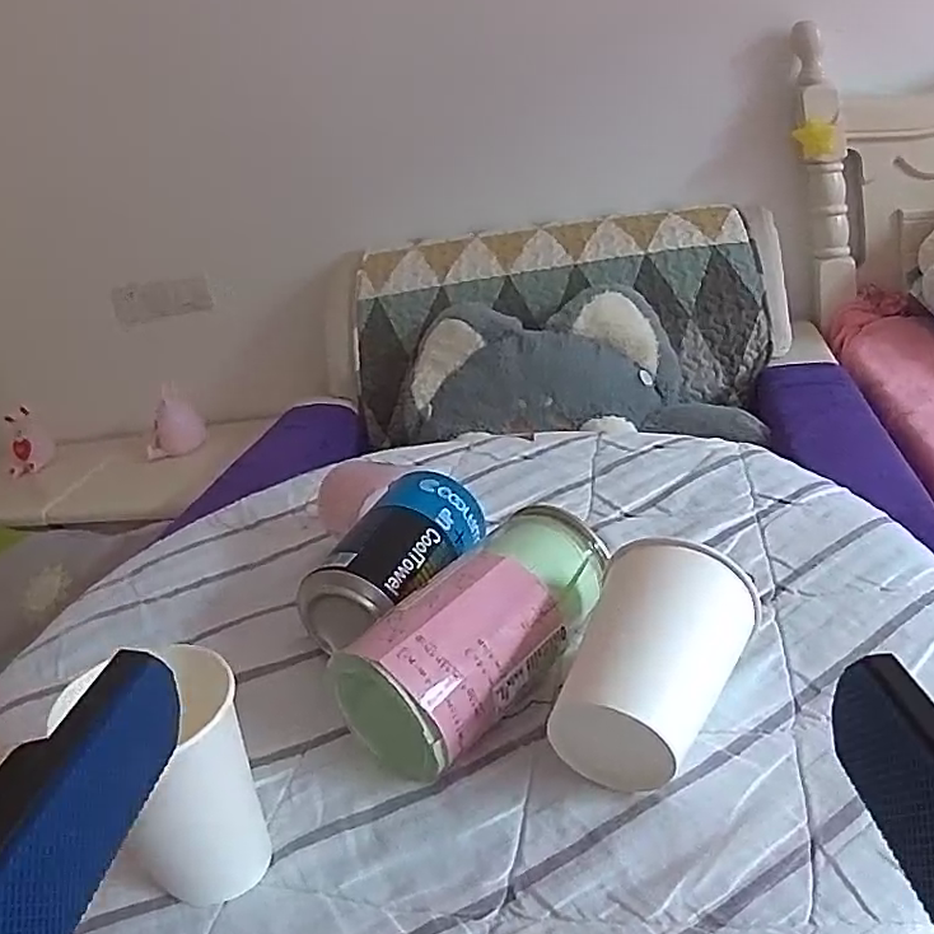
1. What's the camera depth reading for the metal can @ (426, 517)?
From where the picture was taken, the metal can @ (426, 517) is about 16.5 inches away.
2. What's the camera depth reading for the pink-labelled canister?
From where the picture was taken, the pink-labelled canister is about 12.5 inches away.
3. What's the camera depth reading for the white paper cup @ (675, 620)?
From where the picture was taken, the white paper cup @ (675, 620) is about 11.5 inches away.
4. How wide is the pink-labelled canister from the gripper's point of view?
Width-wise, the pink-labelled canister comes in at 2.6 inches.
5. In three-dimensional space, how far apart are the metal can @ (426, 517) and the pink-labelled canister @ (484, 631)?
The metal can @ (426, 517) and the pink-labelled canister @ (484, 631) are 4.5 inches apart.
